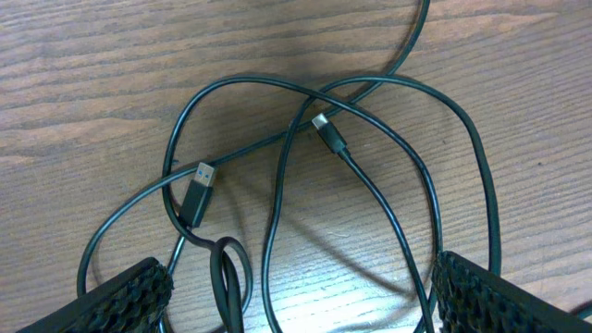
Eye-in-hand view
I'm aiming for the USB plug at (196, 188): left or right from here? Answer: left
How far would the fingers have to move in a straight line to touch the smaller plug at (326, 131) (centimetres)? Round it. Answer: 10 centimetres
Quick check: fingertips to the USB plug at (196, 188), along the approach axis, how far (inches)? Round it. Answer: 3 inches
